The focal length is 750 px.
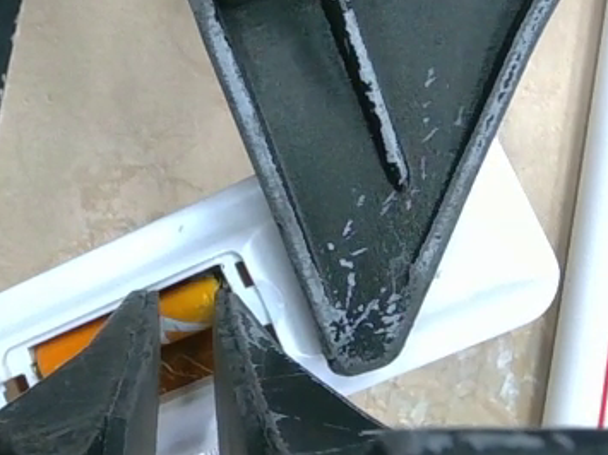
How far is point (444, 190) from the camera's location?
0.447ft

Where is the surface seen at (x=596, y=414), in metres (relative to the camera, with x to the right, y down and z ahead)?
(0.100, 0.065, 0.279)

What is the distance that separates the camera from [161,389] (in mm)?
151

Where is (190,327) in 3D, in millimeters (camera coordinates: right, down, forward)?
(-23, 20, 151)

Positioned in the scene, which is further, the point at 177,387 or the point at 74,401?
the point at 177,387

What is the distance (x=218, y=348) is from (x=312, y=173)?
35 mm

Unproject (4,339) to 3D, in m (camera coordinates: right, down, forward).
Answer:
(-0.064, 0.024, 0.152)

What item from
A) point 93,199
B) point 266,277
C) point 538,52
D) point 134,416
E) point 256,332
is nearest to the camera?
point 134,416

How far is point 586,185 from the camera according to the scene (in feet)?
0.999

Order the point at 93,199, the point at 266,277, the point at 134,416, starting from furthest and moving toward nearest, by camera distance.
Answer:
the point at 93,199
the point at 266,277
the point at 134,416

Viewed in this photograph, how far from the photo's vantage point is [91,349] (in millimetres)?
104

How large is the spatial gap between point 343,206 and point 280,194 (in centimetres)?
1.2

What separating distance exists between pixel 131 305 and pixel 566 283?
21.5 cm

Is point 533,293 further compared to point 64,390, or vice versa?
point 533,293

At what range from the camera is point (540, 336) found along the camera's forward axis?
0.306 m

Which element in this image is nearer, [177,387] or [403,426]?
[177,387]

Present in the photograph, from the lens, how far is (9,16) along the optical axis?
28.3 centimetres

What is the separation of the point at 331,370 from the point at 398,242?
1.13 inches

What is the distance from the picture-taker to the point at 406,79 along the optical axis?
0.443ft

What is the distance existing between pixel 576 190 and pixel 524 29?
8.05 inches

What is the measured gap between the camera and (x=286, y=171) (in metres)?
0.136

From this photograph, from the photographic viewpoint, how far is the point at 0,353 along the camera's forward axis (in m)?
0.152

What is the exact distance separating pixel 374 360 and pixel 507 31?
2.48 inches
